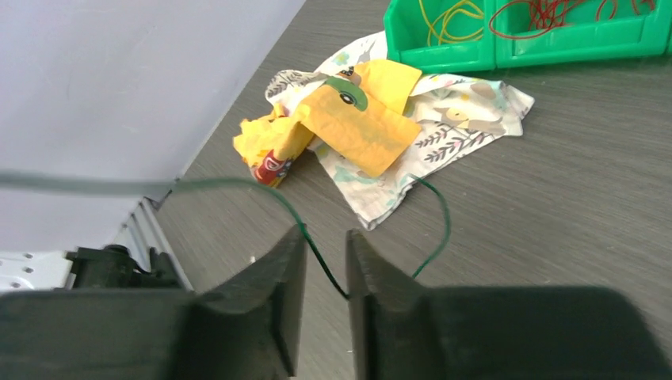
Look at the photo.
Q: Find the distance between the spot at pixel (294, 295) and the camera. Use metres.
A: Approximately 0.120 m.
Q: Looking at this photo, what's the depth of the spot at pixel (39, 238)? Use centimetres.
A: Approximately 66.0 cm.
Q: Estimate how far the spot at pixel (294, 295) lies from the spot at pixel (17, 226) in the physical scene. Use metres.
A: Approximately 0.767 m.
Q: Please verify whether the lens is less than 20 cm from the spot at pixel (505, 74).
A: No.
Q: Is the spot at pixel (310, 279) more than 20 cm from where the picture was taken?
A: Yes.
